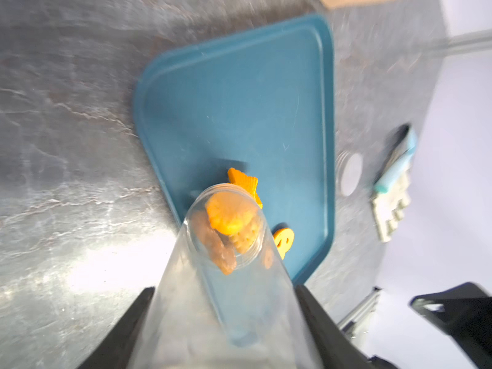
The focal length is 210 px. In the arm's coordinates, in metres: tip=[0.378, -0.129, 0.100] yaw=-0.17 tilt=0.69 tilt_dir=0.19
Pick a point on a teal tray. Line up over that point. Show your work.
Teal tray: pixel (233, 103)
Going straight down, the gripper lands at: (154, 232)
Gap right in the image ≈ 0.070 m
Gap up in the image ≈ 0.089 m
Image right, in the arm's axes = (cos(yaw), sin(yaw)) = (cos(-0.17), sin(-0.17)) = (0.986, -0.169)
Image up, in the arm's axes = (-sin(yaw), cos(yaw)) = (0.169, 0.986)
Move = gap right * image right + gap up * image up = 0.070 * (0.986, -0.169) + 0.089 * (0.169, 0.986) = (0.084, 0.076) m
New position = tip + move = (0.378, -0.129) + (0.084, 0.076) = (0.462, -0.053) m
Distance to move = sqrt(0.084^2 + 0.076^2) = 0.113 m
Already lined up (within 0.02 m)? 0.113 >= 0.02, so no
